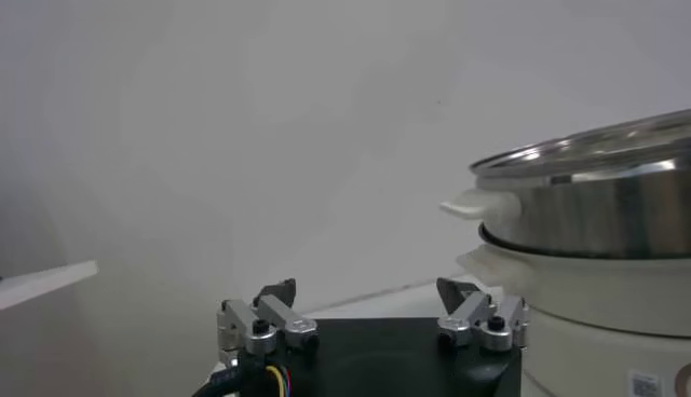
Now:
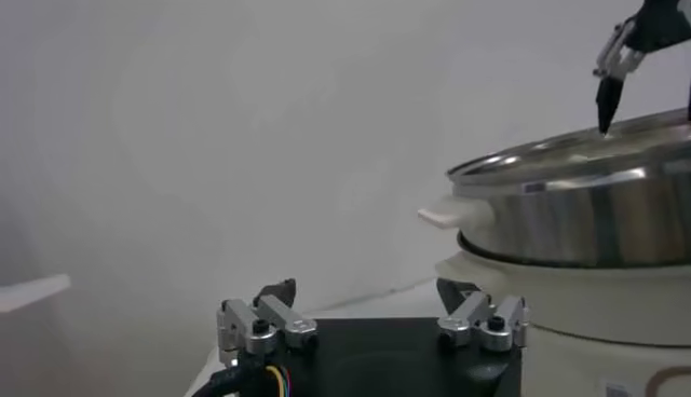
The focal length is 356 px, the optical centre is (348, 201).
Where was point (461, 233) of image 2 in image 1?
[483, 227]
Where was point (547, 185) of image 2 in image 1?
[574, 177]
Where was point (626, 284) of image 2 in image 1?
[655, 275]
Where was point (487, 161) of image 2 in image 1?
[512, 156]
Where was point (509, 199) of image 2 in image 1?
[536, 190]
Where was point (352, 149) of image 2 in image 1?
[372, 146]
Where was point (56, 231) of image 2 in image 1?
[86, 222]
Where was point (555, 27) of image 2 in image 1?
[578, 24]
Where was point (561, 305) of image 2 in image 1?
[587, 297]
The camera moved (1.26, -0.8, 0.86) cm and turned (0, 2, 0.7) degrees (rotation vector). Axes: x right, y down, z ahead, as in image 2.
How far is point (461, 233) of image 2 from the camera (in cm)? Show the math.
In image 1: (483, 227)
Lens distortion: small
Without the rotation = (483, 227) rotated by (0, -2, -0.7) degrees = (469, 225)
Parallax in x = 469 - 461 = 8 px, too small to triangulate
Depth ≈ 36.3 cm
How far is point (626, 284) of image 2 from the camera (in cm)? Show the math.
In image 1: (655, 275)
Lens distortion: small
Without the rotation = (655, 275) rotated by (0, -2, -0.7) degrees = (635, 269)
Parallax in y = 269 - 284 = -15 px
Pixels from centre = 269 - 201 = 68 px
Depth = (focal length · move down - pixels from centre · move ahead) / parallax = (356 · (-0.8) - 68 · 0.86) / (-15) = (-284.8 - 58.48) / (-15) = -343.28 / (-15) = 22.9 cm
